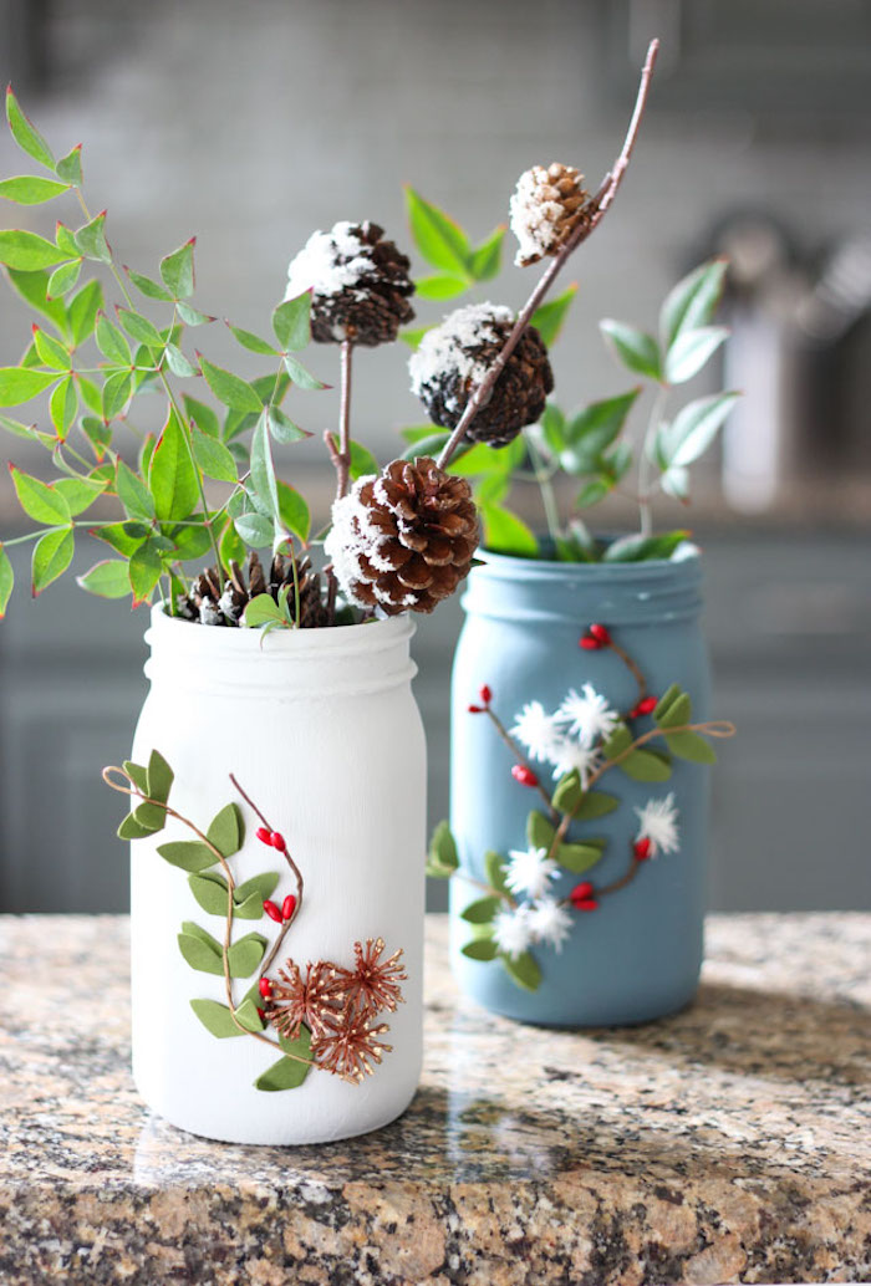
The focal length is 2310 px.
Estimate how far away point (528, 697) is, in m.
0.859
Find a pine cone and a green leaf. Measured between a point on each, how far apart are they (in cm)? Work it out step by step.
Pine cone: at (403, 536), depth ≈ 70.9 cm
Green leaf: at (692, 301), depth ≈ 91.1 cm
Difference in the image plane ≈ 15.1 cm
Depth difference = 91.1 - 70.9 = 20.2 cm
Distance = sqrt(difference in the image plane^2 + depth difference^2) = sqrt(15.1^2 + 20.2^2) = 25.2 cm
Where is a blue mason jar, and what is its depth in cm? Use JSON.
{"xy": [497, 806], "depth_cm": 86.5}
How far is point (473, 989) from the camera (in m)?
0.892
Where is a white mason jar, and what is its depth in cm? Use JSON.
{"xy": [332, 831], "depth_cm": 75.0}
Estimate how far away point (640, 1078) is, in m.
0.824
